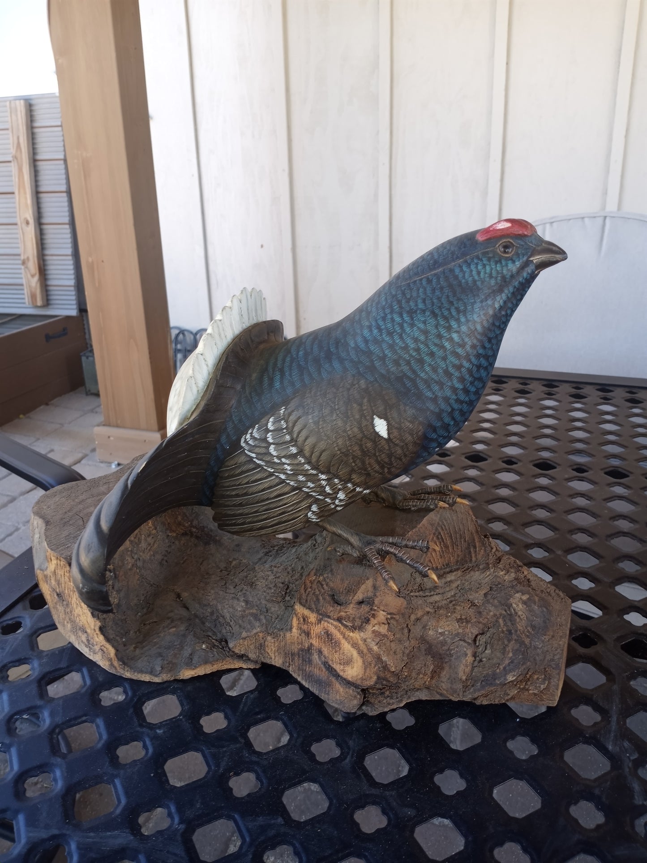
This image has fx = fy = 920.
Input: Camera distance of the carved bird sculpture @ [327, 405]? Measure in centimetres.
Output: 85.3 cm
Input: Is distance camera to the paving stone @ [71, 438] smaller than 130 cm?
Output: no
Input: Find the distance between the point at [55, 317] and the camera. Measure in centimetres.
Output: 262.3 cm
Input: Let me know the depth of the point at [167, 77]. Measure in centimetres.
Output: 218.1 cm
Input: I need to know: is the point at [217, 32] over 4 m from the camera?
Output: no
